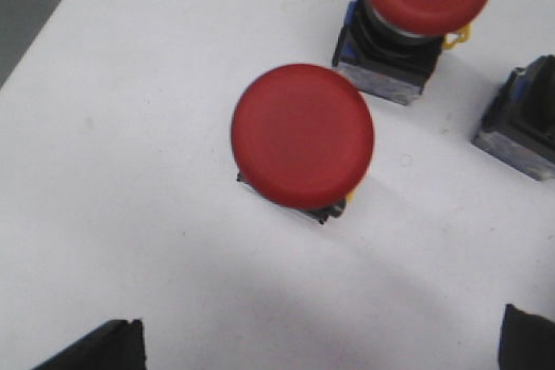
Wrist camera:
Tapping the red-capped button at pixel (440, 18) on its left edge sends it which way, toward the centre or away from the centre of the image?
away from the centre
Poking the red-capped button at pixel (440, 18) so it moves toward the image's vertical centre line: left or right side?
right
